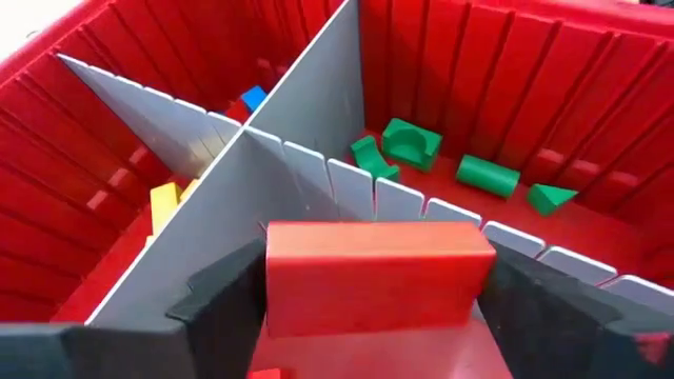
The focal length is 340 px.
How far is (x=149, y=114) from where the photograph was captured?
0.932 ft

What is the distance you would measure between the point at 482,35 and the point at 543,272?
9.41 inches

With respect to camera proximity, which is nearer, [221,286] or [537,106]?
[221,286]

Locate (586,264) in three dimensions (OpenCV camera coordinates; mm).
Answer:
(115, 34, 158)

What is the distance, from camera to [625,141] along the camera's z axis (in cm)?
26.7

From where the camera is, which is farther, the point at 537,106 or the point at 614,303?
the point at 537,106

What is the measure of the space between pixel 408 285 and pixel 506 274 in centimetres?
2.4

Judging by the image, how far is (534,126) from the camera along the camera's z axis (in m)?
0.299

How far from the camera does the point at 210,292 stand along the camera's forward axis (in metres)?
0.068

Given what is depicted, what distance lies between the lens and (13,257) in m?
0.301

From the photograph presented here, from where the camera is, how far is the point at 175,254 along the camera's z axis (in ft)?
0.667

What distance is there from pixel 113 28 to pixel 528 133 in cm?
39.3

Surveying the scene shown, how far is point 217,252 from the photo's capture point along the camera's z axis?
9.42 inches

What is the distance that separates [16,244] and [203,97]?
9.36 inches

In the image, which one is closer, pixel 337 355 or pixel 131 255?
pixel 337 355

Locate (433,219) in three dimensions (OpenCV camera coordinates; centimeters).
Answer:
(5.2, 1.5, 19.1)

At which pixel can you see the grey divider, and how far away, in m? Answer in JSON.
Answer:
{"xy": [212, 222], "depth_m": 0.223}

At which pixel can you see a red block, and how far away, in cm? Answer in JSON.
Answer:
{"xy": [374, 276], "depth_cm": 8.7}

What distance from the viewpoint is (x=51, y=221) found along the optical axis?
1.048 ft
